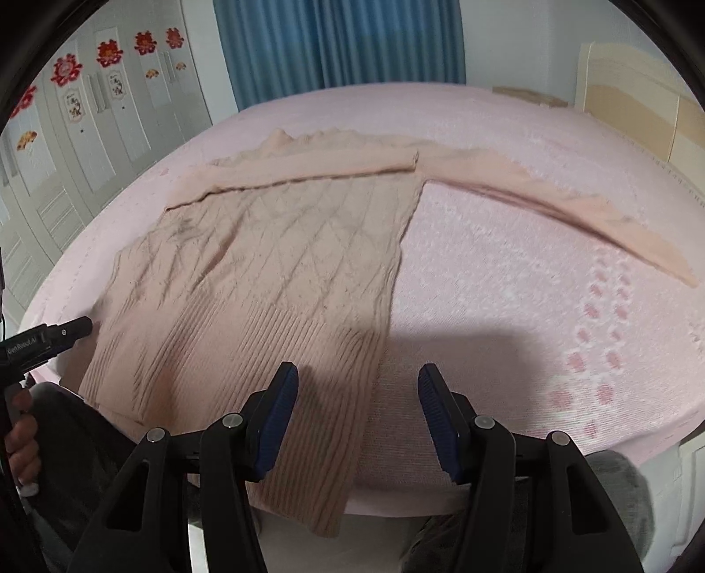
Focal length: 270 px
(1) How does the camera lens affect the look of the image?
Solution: The wide-angle lens makes the scene look curved, with dark rounded corners.
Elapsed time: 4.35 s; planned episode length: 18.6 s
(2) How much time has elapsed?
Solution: 4.35 s
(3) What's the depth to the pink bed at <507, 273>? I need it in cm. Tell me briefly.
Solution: Roughly 16.3 cm from the viewpoint.
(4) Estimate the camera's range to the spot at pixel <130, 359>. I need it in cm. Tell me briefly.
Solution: 14.0 cm or so.
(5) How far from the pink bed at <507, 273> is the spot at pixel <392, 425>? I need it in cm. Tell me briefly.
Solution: Around 12.4 cm, point to point.
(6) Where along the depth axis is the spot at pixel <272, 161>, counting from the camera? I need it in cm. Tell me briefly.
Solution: Maybe 34.1 cm.
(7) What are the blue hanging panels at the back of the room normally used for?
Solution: Covering a window
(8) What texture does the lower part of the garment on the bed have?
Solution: It has a ribbed knit texture with long parallel ridges.
